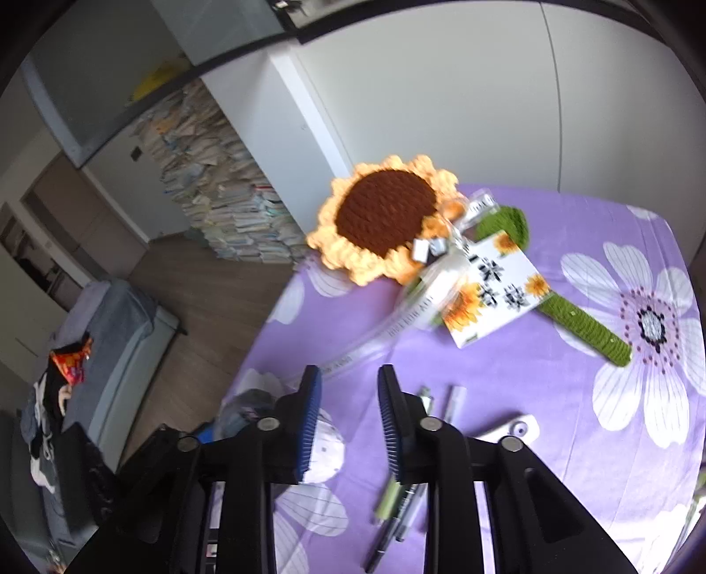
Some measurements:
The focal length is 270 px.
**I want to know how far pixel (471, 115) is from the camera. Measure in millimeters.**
417 millimeters

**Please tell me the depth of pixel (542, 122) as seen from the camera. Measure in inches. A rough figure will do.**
14 inches

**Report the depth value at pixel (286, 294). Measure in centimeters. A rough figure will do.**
38 centimeters

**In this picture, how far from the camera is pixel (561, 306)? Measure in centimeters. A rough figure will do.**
20 centimeters

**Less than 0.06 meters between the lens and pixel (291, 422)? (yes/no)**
no

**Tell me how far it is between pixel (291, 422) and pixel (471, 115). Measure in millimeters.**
597 millimeters

